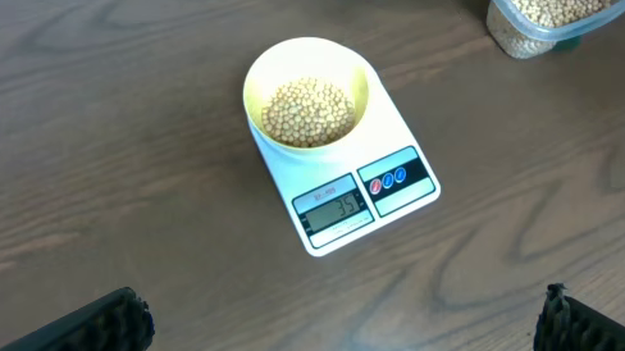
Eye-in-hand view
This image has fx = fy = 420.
(1) Give me the direct distance from point (141,179) to point (461,201). I need it in cm. Just the number.
Solution: 33.8
(2) need distance point (283,200) to point (382,251)
I need it in cm. Just the number.
Solution: 11.1
(3) Compute the depth of point (415,87) in camera coordinates. I need it in cm. Just the number.
Solution: 48.1
(4) For this image, determine the depth of point (617,237). I need it in cm. Just the number.
Solution: 41.2
(5) From this vantage point, how far off is point (141,179)? I need it in cm. Just the number.
Solution: 45.1
